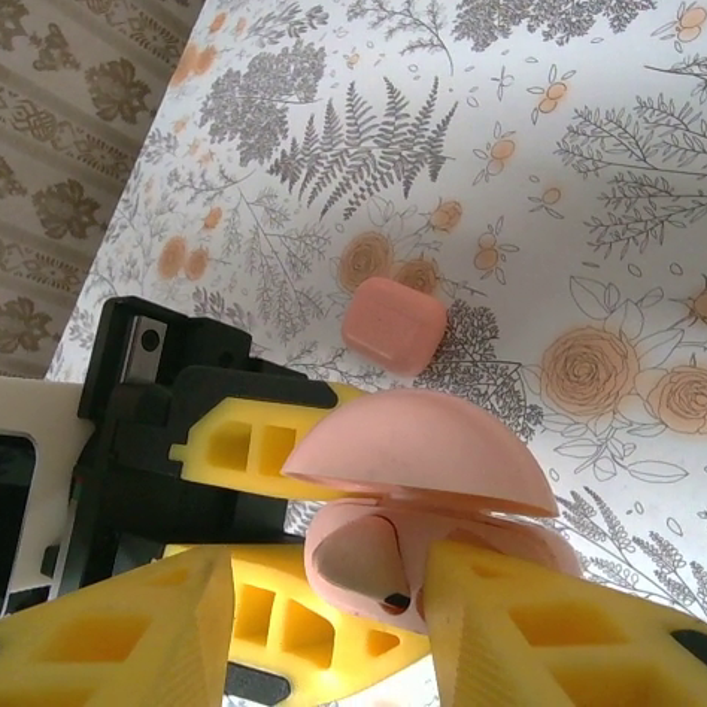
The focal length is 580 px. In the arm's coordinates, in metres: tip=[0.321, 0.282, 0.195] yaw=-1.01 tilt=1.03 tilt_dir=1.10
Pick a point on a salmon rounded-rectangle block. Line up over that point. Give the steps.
Salmon rounded-rectangle block: at (393, 322)
Spot straight below the gripper: (367, 571)
Offset right in the image ≈ -0.087 m, after correcting for the viewing angle (in raw pixels, the point is right of the landing spot)
Offset up in the image ≈ 0.124 m
Image right, in the arm's axes = (cos(yaw), sin(yaw)) = (cos(-1.01), sin(-1.01)) = (0.532, -0.847)
Image up, in the arm's axes = (-sin(yaw), cos(yaw)) = (0.847, 0.532)
Move = offset right × image right + offset up × image up = -0.087 × (0.532, -0.847) + 0.124 × (0.847, 0.532) = (0.059, 0.140) m
Goal = tip + move = (0.321, 0.282) + (0.059, 0.140) = (0.380, 0.422) m
Length of the move = √(0.059² + 0.140²) = 0.152 m
Lined up already (within 0.02 m)? 0.152 ≥ 0.02, so no
